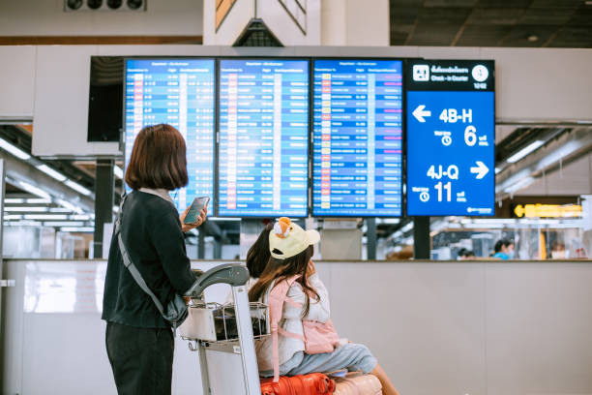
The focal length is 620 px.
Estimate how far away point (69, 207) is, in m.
6.959
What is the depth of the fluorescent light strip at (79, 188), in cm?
660.9
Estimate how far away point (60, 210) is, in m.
7.152
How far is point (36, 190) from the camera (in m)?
6.652
